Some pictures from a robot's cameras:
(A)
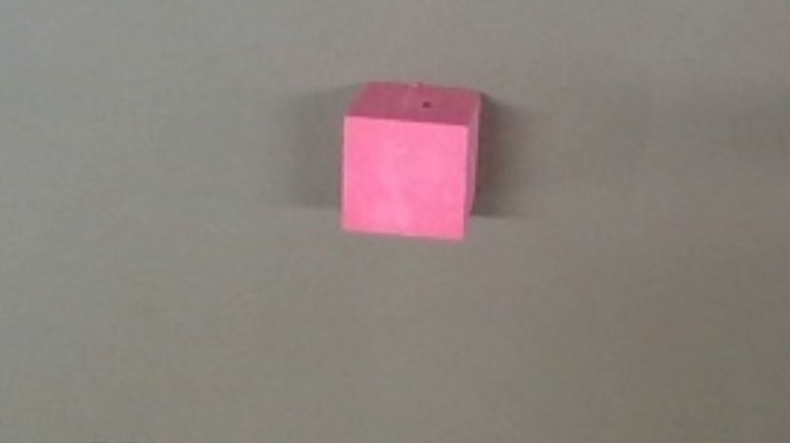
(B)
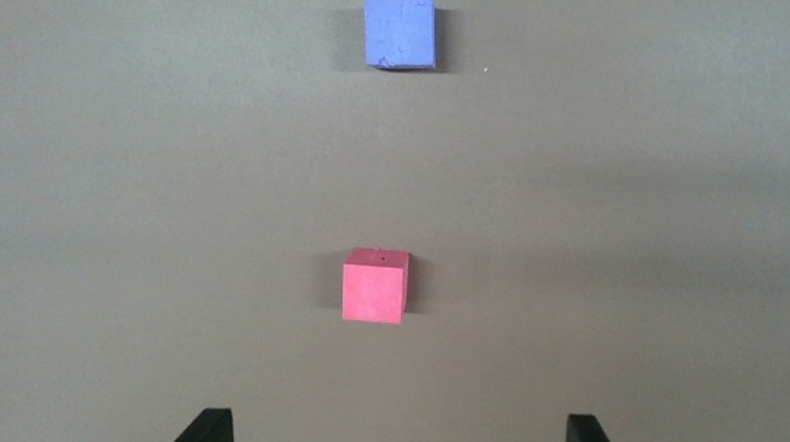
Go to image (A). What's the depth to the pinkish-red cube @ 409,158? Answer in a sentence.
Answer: The camera is 54.0 cm from the pinkish-red cube @ 409,158.
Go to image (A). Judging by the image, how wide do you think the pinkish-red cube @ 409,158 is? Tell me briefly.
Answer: 6.4 cm or so.
